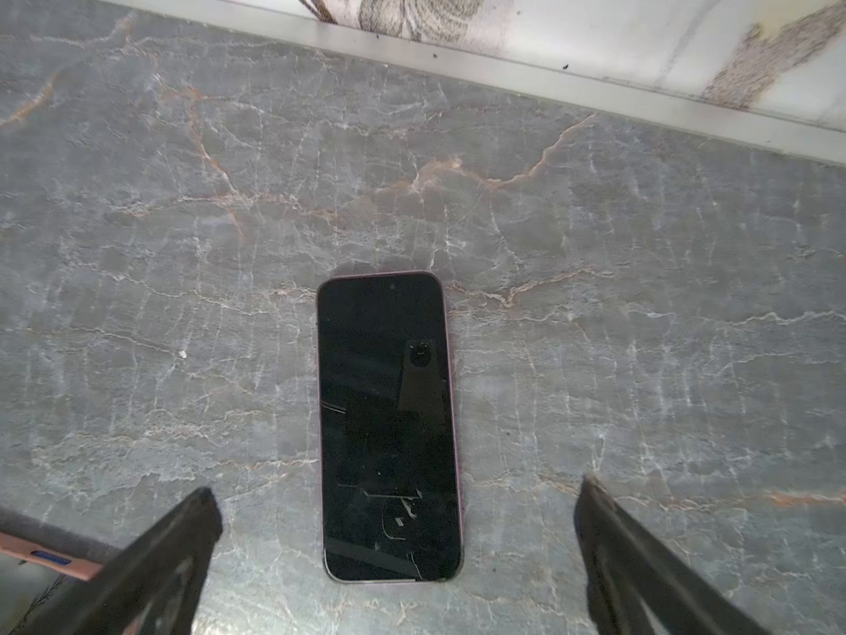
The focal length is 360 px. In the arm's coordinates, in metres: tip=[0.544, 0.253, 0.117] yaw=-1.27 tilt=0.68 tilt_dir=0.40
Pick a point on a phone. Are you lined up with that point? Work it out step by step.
Phone: at (389, 464)
Where the gripper would land if lowered vertically: (404, 448)
Error right in the image ~ -0.007 m
Error up in the image ~ -0.007 m
Image right, in the arm's axes = (cos(yaw), sin(yaw)) = (cos(-1.27), sin(-1.27)) = (0.296, -0.955)
Image up, in the arm's axes = (-sin(yaw), cos(yaw)) = (0.955, 0.296)
Move = error right * image right + error up * image up = -0.007 * (0.296, -0.955) + (-0.007) * (0.955, 0.296) = (-0.009, 0.005) m
New position = tip + move = (0.544, 0.253) + (-0.009, 0.005) = (0.535, 0.258) m
Distance to move = sqrt((-0.009)**2 + 0.005**2) = 0.010 m
Lined up (within 0.02 m)? 0.010 < 0.02, so yes
